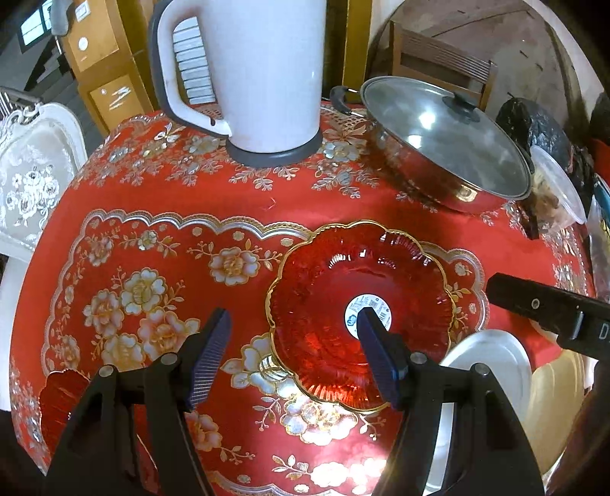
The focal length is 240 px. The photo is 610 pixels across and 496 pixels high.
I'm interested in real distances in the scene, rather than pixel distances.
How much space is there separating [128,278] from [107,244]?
0.076 meters

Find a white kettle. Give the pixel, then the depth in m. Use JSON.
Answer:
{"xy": [259, 76], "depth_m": 0.186}

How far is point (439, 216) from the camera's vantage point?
0.247 meters

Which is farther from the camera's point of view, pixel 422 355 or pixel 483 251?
pixel 483 251

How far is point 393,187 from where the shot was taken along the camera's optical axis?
0.268 metres

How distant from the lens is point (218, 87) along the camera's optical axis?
20.8 cm

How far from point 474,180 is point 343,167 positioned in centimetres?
21.9

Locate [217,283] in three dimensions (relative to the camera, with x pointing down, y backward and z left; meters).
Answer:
(0.031, -0.215, 0.073)

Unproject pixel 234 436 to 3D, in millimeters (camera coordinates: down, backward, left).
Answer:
(158, -149, 50)

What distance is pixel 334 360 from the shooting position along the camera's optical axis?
0.590 ft

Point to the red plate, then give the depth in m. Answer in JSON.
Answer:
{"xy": [343, 274], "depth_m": 0.215}

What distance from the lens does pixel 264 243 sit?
0.234 metres

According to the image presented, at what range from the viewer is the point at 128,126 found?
0.394 metres

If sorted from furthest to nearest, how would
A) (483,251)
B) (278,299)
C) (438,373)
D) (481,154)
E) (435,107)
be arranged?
1. (435,107)
2. (481,154)
3. (483,251)
4. (278,299)
5. (438,373)

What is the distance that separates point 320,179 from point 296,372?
0.698 ft

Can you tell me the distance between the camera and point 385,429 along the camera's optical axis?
0.484 ft

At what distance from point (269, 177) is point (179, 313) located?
0.186m

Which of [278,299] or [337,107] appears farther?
[337,107]

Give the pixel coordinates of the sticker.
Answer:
(353, 313)

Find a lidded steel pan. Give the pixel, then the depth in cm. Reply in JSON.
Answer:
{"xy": [446, 148], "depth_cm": 28.9}

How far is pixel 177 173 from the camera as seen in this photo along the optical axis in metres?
0.292

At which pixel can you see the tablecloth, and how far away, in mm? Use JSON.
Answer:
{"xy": [152, 190], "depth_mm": 279}
